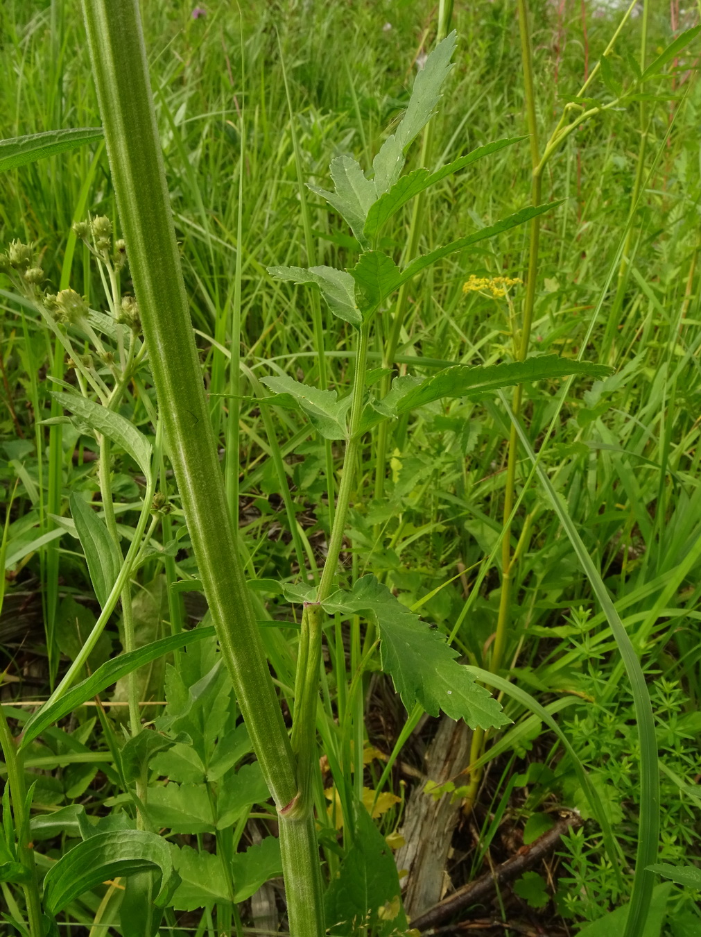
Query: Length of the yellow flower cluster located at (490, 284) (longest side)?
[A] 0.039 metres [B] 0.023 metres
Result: A
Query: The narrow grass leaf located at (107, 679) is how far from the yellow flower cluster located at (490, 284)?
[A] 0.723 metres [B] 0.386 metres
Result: B
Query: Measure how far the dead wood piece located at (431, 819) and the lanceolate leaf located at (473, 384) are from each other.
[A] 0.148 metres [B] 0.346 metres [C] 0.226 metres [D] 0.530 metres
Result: B
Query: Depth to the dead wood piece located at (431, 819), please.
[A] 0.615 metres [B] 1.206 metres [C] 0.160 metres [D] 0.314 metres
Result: A
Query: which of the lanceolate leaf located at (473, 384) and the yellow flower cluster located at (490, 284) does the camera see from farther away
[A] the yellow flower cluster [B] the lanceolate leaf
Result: A
